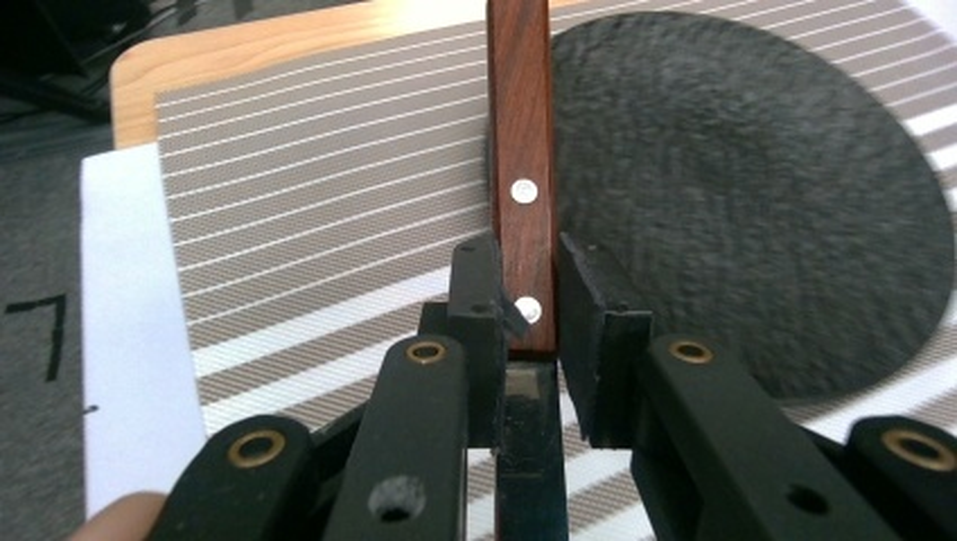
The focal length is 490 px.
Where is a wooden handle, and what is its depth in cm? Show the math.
Pixel: (520, 52)
Opposite edges: (493, 181), (551, 179)
Size in pixels = sqrt((551 - 493)**2 + (181 - 179)**2) = 58 px
Actual size ~ 1.3 cm
Distance = focal length * actual size / size in pixels = 490 * 1.3 / 58 = 11.0 cm
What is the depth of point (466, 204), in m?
0.229
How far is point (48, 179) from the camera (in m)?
0.991
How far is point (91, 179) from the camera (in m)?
0.225
